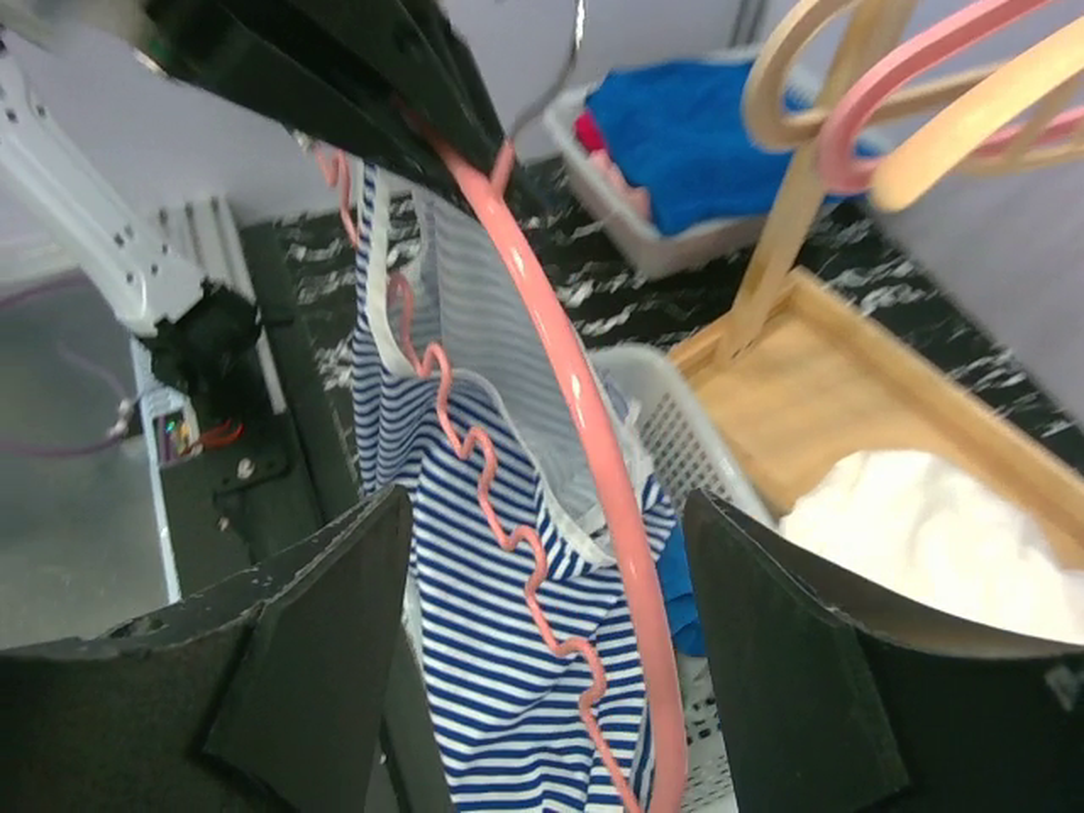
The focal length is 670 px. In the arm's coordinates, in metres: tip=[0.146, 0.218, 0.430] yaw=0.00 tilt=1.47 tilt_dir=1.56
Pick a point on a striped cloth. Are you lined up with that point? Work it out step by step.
Striped cloth: at (517, 752)
Where the gripper would land, going straight down: (523, 726)
Error right in the image: about -0.003 m
Error up in the image: about -0.014 m
Image right, in the arm's axes = (cos(yaw), sin(yaw)) = (cos(0.00), sin(0.00)) = (1.000, 0.000)
Image up, in the arm's axes = (-sin(yaw), cos(yaw)) = (0.000, 1.000)
Move = error right * image right + error up * image up = -0.003 * (1.000, 0.000) + (-0.014) * (0.000, 1.000) = (-0.003, -0.014) m
Goal = tip + move = (0.146, 0.218) + (-0.003, -0.014) = (0.143, 0.204) m
Length of the move = sqrt((-0.003)^2 + (-0.014)^2) = 0.014 m
Lined up (within 0.02 m)? 0.014 < 0.02, so yes
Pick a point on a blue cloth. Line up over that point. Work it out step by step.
Blue cloth: at (671, 566)
Where the gripper would land, going straight down: (523, 726)
Error right in the image: about 0.099 m
Error up in the image: about 0.101 m
Image right, in the arm's axes = (cos(yaw), sin(yaw)) = (cos(0.00), sin(0.00)) = (1.000, 0.000)
Image up, in the arm's axes = (-sin(yaw), cos(yaw)) = (0.000, 1.000)
Move = error right * image right + error up * image up = 0.099 * (1.000, 0.000) + 0.101 * (0.000, 1.000) = (0.099, 0.101) m
Goal = tip + move = (0.146, 0.218) + (0.099, 0.101) = (0.245, 0.319) m
Length of the move = sqrt(0.099^2 + 0.101^2) = 0.141 m
Lined up before moving (within 0.02 m)? 0.141 >= 0.02, so no
